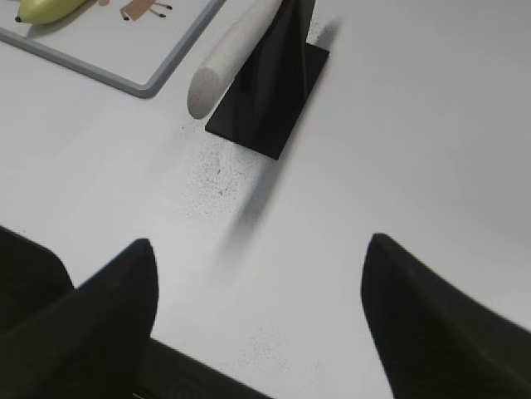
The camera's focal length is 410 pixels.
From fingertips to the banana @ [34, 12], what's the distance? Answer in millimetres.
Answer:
~412 millimeters
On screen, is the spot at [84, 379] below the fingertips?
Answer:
yes
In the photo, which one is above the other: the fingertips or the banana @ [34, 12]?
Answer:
the banana @ [34, 12]
